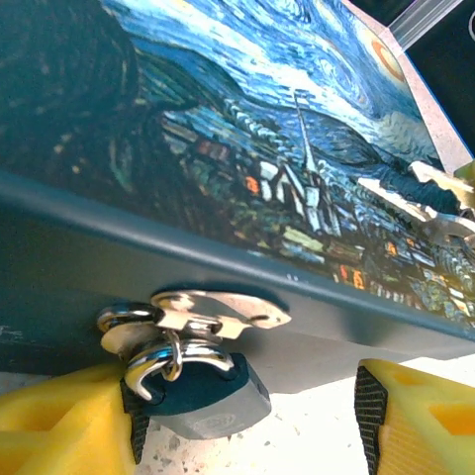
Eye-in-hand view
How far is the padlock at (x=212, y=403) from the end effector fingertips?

approx. 0.019 m

